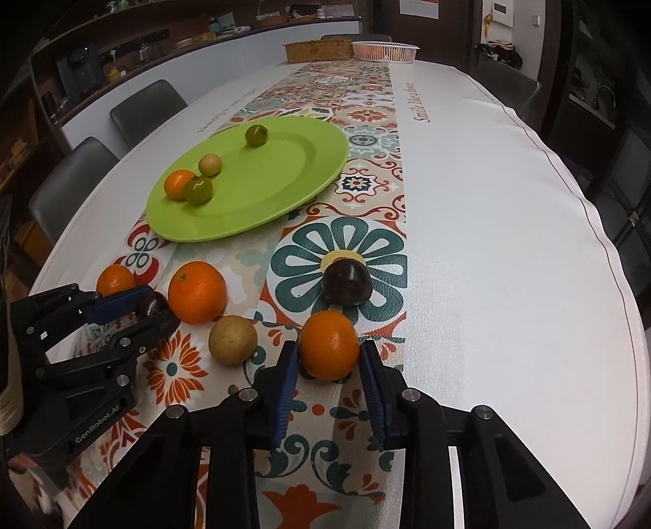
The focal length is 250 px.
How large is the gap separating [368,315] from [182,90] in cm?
151.4

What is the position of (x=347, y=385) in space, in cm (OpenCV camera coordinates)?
(1.0, 5.6, 12.5)

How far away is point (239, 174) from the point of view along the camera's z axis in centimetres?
23.2

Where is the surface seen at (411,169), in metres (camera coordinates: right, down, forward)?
(0.082, -0.110, 0.222)

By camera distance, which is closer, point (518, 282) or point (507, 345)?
point (507, 345)

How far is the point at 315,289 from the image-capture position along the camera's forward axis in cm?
15.8

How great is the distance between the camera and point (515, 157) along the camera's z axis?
0.24 metres

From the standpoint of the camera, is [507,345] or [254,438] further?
[507,345]

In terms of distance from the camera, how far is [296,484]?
9.6cm

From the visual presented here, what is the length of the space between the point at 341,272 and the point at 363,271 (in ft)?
0.04

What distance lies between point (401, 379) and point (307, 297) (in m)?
0.08

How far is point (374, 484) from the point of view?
94mm

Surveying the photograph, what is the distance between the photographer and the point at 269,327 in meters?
0.15

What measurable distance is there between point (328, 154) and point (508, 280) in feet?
0.62

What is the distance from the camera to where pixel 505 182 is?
0.690ft

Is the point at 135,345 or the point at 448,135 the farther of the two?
the point at 448,135

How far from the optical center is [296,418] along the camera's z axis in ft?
0.39
